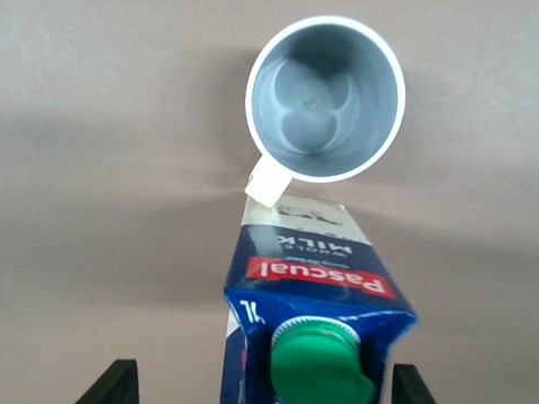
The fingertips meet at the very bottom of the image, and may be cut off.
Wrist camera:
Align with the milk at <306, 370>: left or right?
right
